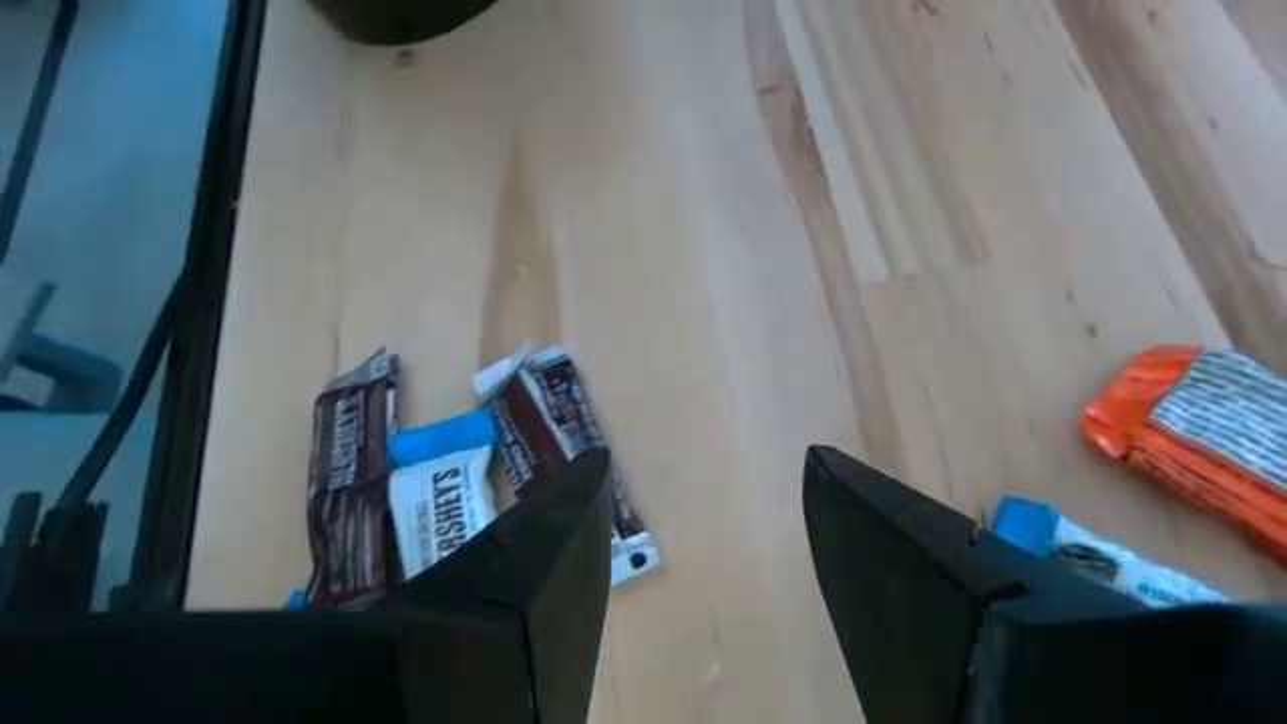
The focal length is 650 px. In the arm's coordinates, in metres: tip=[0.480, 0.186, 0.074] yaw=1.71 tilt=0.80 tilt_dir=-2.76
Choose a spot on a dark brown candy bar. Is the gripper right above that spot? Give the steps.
Dark brown candy bar: at (350, 531)
Spot straight below the gripper: (762, 541)
Offset right in the picture ~ -0.117 m
Offset up in the picture ~ 0.004 m
Picture right, in the arm's axes = (cos(yaw), sin(yaw)) = (cos(1.71), sin(1.71)) = (-0.139, 0.990)
Picture up, in the arm's axes = (-sin(yaw), cos(yaw)) = (-0.990, -0.139)
Move = offset right * picture right + offset up * picture up = -0.117 * (-0.139, 0.990) + 0.004 * (-0.990, -0.139) = (0.012, -0.116) m
New position = tip + move = (0.480, 0.186) + (0.012, -0.116) = (0.492, 0.070) m
Distance to move = sqrt(0.012**2 + (-0.116)**2) = 0.117 m
Lined up (within 0.02 m)? 0.117 >= 0.02, so no
